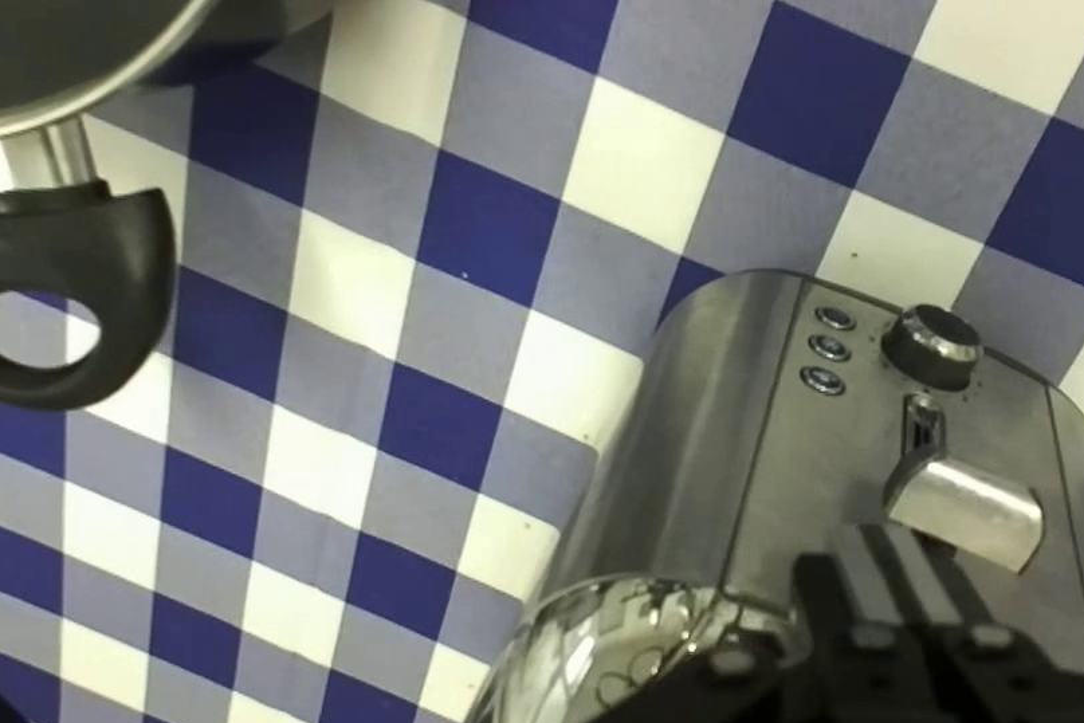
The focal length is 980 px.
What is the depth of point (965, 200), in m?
0.295
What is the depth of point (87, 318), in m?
0.380
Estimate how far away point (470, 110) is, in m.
0.313
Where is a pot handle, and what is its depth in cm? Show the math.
Location: (74, 243)
Opposite edges: (30, 191), (46, 408)
Apparent span = sqrt((46 - 30)**2 + (408 - 191)**2) = 218 px
Physical span ~ 5.4 cm
Depth = focal length * physical span / apparent span = 980 * 5.4 / 218 = 24.3 cm
